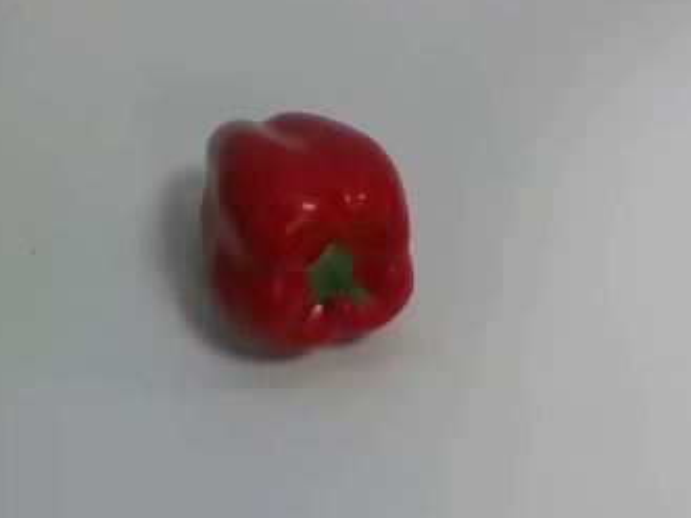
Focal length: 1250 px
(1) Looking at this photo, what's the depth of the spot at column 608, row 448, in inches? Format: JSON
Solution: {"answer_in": 17.5}
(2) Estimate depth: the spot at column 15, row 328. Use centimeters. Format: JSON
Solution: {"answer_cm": 44.4}
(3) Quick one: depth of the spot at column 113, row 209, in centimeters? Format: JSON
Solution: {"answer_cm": 48.5}
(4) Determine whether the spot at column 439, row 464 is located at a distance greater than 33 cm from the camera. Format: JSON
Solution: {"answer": true}
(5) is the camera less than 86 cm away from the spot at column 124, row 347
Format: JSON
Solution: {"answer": true}
